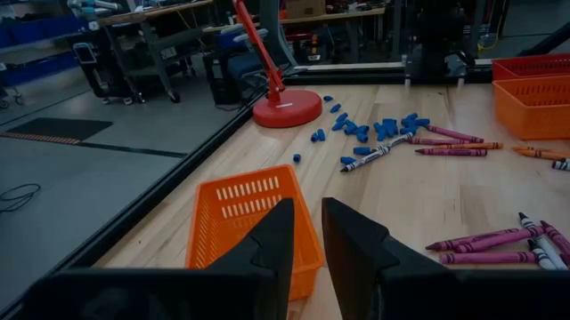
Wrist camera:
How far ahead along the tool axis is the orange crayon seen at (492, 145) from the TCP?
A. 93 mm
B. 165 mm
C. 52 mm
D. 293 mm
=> D
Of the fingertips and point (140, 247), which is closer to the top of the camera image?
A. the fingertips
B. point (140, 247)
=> A
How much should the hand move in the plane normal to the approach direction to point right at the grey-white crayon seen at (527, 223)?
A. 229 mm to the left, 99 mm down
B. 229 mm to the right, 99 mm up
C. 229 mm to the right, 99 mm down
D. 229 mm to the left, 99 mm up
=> C
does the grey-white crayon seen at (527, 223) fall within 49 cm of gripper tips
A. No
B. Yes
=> B
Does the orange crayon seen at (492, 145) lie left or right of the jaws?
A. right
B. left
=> A
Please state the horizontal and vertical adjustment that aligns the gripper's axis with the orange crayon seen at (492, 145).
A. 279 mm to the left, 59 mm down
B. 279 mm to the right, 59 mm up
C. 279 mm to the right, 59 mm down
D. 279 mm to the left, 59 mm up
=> C
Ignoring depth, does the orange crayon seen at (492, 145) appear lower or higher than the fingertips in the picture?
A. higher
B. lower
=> A
